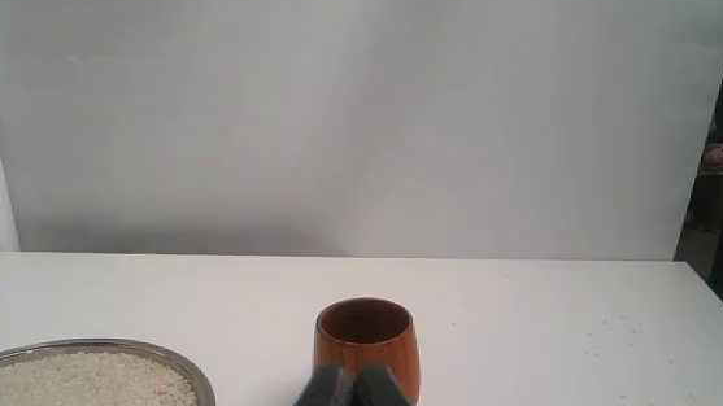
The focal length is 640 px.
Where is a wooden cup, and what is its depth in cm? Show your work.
Pixel: (361, 331)
Opposite edges: (317, 319), (418, 359)
Apparent size = sqrt((418 - 317)^2 + (359 - 319)^2) = 109 px
Physical size: about 7.1 cm
Distance from the camera = focal length * physical size / apparent size = 640 * 7.1 / 109 = 41.7 cm
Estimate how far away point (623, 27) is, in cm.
61.7
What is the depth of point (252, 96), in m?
0.70
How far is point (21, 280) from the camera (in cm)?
66.9
